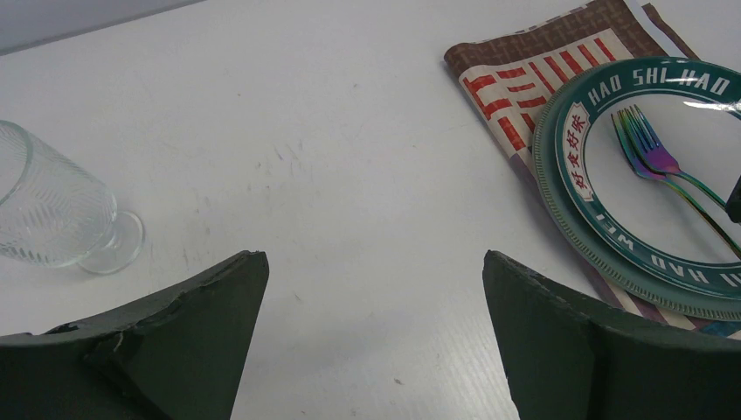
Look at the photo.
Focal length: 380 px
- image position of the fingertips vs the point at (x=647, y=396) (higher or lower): Higher
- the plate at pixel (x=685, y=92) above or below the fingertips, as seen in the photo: Above
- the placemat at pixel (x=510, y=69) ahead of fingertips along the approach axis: 242 millimetres
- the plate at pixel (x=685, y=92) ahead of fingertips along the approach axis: 196 millimetres
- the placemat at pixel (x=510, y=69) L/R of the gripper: Right
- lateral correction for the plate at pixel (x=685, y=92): Right
